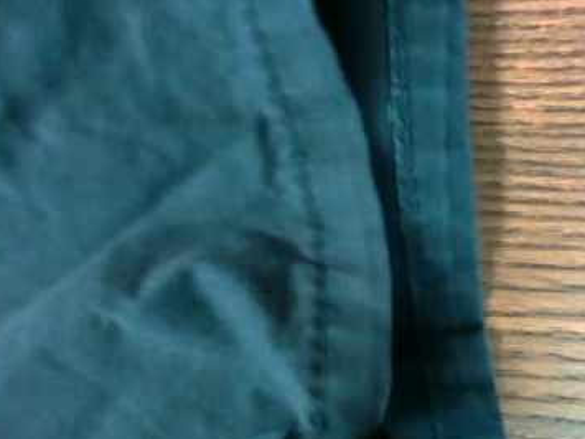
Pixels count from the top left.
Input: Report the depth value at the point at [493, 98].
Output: 87 mm.
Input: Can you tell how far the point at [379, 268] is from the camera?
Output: 96 mm.
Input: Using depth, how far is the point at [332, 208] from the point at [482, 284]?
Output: 30 mm.
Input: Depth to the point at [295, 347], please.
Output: 100 mm.
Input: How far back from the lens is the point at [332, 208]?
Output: 98 mm.
